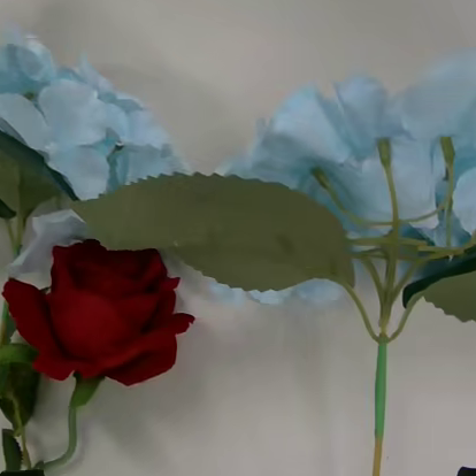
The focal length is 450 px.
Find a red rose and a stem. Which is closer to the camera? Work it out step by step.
Red rose: pixel (125, 319), depth ~ 20.9 cm
Stem: pixel (383, 346), depth ~ 23.2 cm
Compare the depths: 20.9 < 23.2
Answer: red rose
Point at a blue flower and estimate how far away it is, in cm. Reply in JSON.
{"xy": [79, 124], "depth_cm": 21.3}
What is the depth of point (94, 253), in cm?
23.0
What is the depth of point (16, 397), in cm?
26.1
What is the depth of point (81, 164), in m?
0.211
